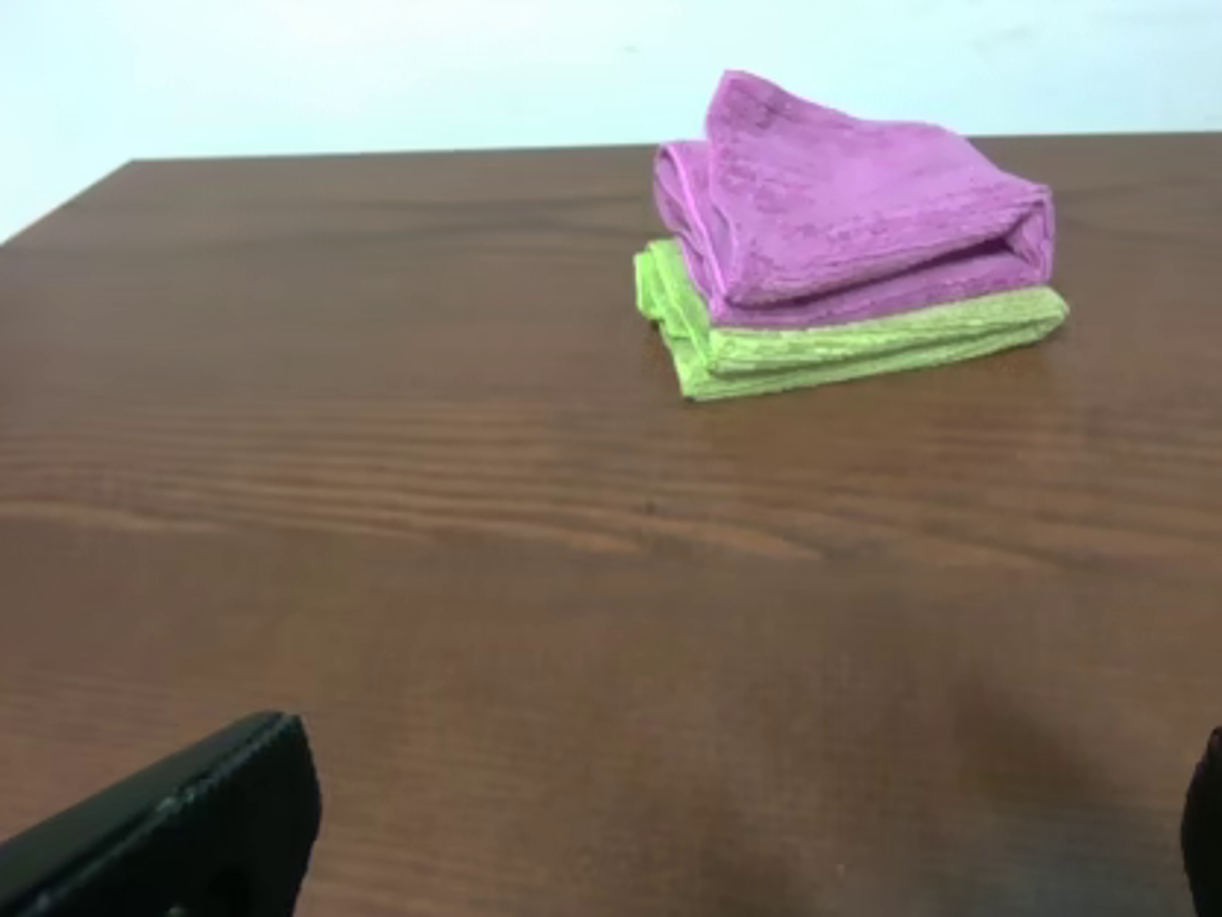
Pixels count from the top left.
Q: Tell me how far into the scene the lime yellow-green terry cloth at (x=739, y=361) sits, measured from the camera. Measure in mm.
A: around 371 millimeters
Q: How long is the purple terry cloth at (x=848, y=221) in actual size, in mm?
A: around 158 millimeters
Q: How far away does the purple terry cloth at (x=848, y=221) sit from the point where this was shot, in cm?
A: around 36.9 centimeters
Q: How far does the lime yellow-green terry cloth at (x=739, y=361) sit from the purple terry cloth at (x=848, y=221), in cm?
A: around 6.9 centimeters
